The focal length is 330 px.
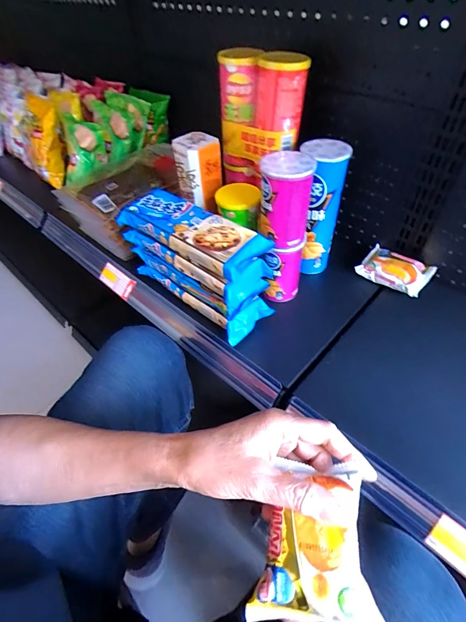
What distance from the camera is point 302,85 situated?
45.7 cm

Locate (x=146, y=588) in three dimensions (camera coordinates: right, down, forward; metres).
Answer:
(-0.160, 0.512, 0.613)

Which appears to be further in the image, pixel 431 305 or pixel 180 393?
pixel 431 305

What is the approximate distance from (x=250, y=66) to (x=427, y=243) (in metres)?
0.391

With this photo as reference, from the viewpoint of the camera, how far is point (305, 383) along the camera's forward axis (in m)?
0.460

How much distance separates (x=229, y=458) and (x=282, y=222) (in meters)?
0.322

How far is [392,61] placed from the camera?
456mm

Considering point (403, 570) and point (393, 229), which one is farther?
point (393, 229)

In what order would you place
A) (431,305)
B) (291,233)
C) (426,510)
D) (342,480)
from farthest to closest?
(431,305), (291,233), (426,510), (342,480)

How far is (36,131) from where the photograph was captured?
2.480ft

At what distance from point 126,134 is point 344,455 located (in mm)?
744

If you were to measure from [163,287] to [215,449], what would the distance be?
1.195 feet

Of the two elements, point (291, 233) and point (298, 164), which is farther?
point (291, 233)

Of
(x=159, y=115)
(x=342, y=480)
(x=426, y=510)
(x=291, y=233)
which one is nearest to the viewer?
(x=342, y=480)

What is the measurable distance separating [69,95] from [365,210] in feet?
2.306

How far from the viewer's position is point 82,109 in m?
0.770

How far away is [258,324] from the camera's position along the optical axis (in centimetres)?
76.2

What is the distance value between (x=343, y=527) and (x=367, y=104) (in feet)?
1.815

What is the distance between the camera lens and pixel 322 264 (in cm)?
60.1

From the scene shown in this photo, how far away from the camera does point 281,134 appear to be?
50.0cm

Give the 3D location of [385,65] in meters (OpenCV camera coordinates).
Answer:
(0.214, -0.344, 0.465)

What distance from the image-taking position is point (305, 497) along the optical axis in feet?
0.767

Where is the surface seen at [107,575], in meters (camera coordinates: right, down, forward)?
(-0.159, 0.333, 0.418)
